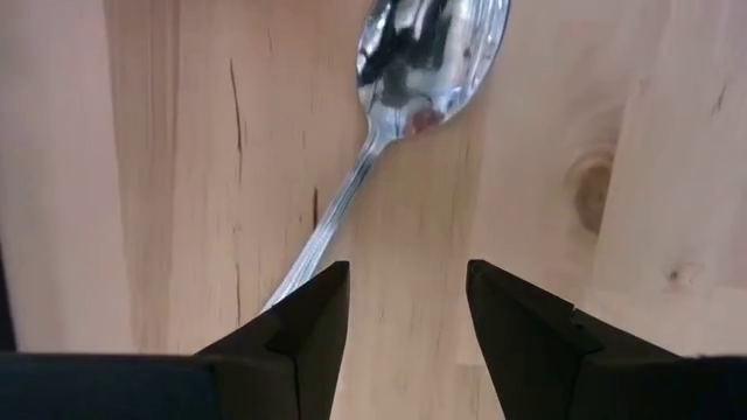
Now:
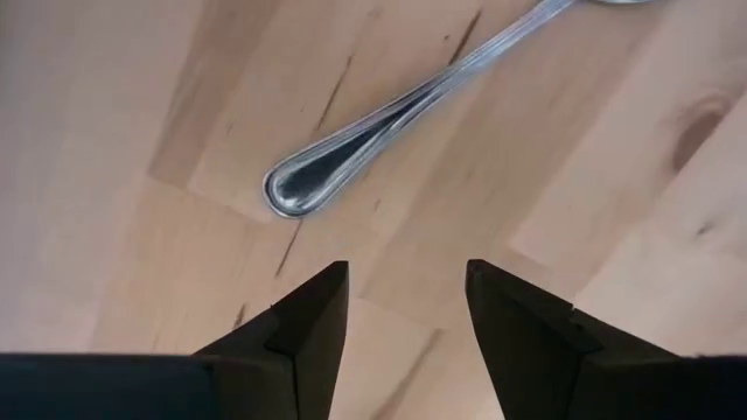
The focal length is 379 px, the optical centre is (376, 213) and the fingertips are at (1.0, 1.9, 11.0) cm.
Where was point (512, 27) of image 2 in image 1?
[350, 172]
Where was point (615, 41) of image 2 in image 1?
[449, 154]
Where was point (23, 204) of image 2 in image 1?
out of view
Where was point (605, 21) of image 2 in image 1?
[428, 144]
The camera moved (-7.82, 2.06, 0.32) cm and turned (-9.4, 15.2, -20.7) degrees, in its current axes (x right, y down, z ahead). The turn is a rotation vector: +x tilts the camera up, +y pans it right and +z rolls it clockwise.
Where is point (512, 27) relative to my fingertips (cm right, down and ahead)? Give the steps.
In image 1: (350, 172)
Lens distortion: small
Without the rotation = (350, 172) rotated by (9.4, -15.2, 20.7) degrees = (274, 78)
Parallax in x = 274 - 512 = -238 px
Pixels from centre = 274 - 376 = -102 px
Depth = (focal length * move right - pixels from centre * move ahead) / parallax = (379 * (-7.82) - (-102) * 0.32) / (-238) = (-2963.78 - (-32.64)) / (-238) = -2931.14 / (-238) = 12.3 cm
Right of the camera = (x - centre x) * depth / focal length = (512 - 376) * 12.3 / 379 = 4.4 cm
Down from the camera = (y - centre y) * depth / focal length = (27 - 213) * 12.3 / 379 = -6.0 cm
Offset = (right, down, depth) - fingertips = (4.4, -6.0, 12.3) - (1.0, 1.9, 11.0) = (3.4, -7.9, 1.3) cm
Between the fingers? no
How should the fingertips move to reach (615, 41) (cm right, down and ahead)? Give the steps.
In image 1: (449, 154)
Lens distortion: small
Without the rotation = (449, 154) rotated by (9.4, -15.2, 20.7) degrees = (378, 104)
Parallax in x = 378 - 615 = -237 px
Pixels from centre = 378 - 376 = 2 px
Depth = (focal length * move right - pixels from centre * move ahead) / parallax = (379 * (-7.82) - 2 * 0.32) / (-237) = (-2963.78 - 0.64) / (-237) = -2964.42 / (-237) = 12.5 cm
Right of the camera ≈ 8.0 cm
Down from the camera ≈ -5.8 cm
Offset = (right, down, depth) - fingertips = (8.0, -5.8, 12.5) - (1.0, 1.9, 11.0) = (7.0, -7.7, 1.5) cm
Between the fingers? no
